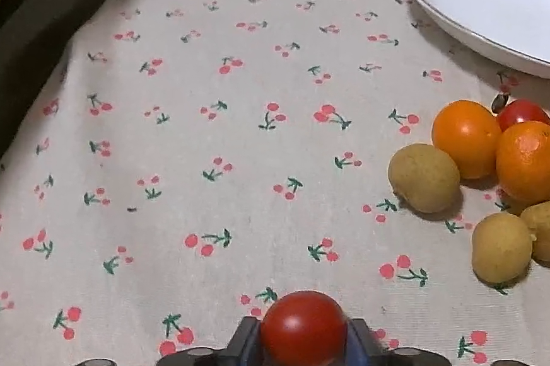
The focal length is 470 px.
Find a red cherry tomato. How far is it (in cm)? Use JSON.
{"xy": [303, 331], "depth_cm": 14.3}
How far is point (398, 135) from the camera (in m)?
0.230
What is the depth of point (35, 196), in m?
0.204
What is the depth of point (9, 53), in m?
0.217
